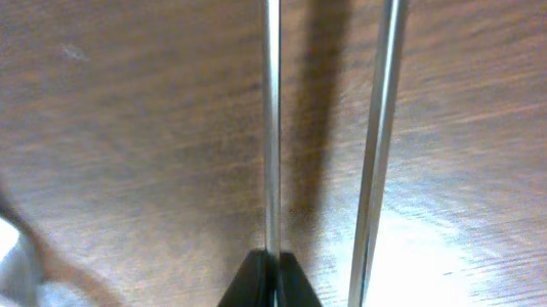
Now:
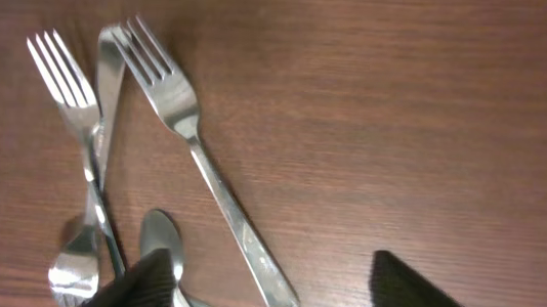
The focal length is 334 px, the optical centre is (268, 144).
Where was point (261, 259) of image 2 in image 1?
out of view
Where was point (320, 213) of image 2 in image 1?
out of view
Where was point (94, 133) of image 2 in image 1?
out of view
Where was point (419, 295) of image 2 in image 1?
on the gripper
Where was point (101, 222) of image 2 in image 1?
out of view
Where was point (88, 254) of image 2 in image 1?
out of view
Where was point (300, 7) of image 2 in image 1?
[142, 19]
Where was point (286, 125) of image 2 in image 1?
[188, 234]
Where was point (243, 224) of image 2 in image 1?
out of view
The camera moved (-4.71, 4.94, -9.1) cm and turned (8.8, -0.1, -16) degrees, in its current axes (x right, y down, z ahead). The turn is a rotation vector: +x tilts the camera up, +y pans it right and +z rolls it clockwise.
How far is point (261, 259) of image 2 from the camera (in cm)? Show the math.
Match in image 1: out of view, so can't triangulate
Estimated depth ≈ 20.1 cm
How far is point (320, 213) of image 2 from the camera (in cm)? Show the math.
Match in image 1: out of view, so can't triangulate
Estimated depth ≈ 19.9 cm
